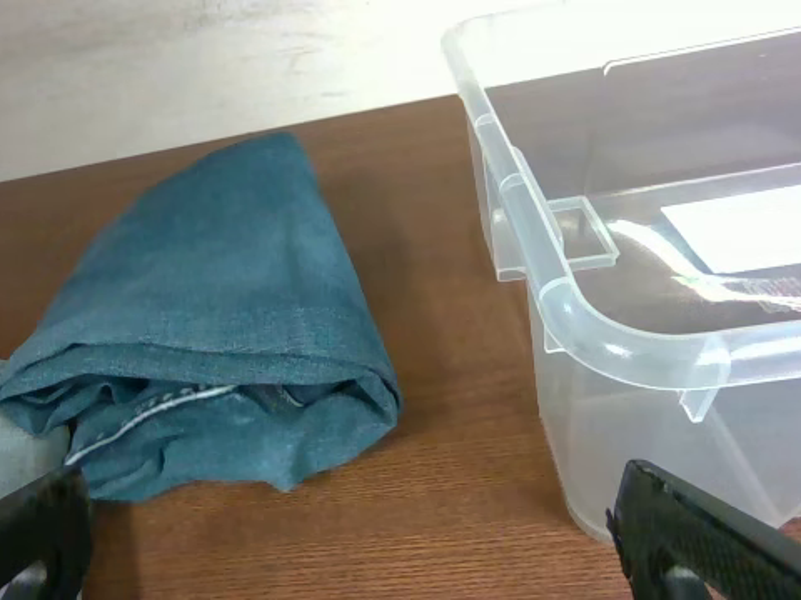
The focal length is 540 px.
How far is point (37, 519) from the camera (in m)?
0.079
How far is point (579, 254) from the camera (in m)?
0.345
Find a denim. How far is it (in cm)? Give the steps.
Location: (202, 352)
Edge pixels: (14, 418), (355, 278)
Apparent span = sqrt((355 - 14)^2 + (418 - 278)^2) = 369 px
Real span ≈ 18.1 cm
Depth = focal length * real span / apparent span = 540 * 18.1 / 369 = 26.5 cm
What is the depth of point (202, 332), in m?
0.252
